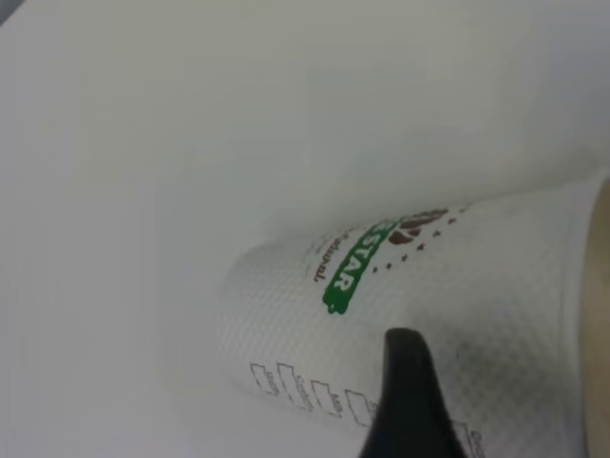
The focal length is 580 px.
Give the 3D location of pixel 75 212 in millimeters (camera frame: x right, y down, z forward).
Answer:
(-133, -13, 333)

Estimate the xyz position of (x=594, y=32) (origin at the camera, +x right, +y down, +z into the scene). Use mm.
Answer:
(97, -70, 202)

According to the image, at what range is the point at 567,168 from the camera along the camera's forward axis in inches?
8.12

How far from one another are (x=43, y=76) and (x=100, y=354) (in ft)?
0.540

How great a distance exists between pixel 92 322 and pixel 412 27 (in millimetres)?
228

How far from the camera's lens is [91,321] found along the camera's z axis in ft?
1.075

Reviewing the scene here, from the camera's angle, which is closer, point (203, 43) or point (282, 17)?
point (282, 17)

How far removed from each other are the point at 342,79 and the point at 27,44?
0.215 metres

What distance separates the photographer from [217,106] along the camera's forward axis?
0.925 ft

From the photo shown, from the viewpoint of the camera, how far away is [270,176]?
0.268 m

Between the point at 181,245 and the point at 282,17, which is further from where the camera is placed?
the point at 181,245

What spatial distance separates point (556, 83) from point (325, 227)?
10.5cm

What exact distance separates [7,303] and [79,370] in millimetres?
75

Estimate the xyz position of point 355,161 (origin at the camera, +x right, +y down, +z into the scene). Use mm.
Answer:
(19, -31, 246)

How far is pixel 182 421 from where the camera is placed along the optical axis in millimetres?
295

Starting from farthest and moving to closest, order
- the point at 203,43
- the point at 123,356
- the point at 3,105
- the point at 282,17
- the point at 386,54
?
the point at 3,105, the point at 123,356, the point at 203,43, the point at 282,17, the point at 386,54

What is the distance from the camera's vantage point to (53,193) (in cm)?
34.2

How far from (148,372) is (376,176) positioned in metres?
0.161

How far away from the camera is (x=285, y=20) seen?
0.263 meters

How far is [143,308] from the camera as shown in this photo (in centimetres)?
30.8

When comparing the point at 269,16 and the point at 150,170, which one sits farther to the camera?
the point at 150,170

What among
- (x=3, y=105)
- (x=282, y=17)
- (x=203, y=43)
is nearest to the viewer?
(x=282, y=17)

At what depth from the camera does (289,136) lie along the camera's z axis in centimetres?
26.2
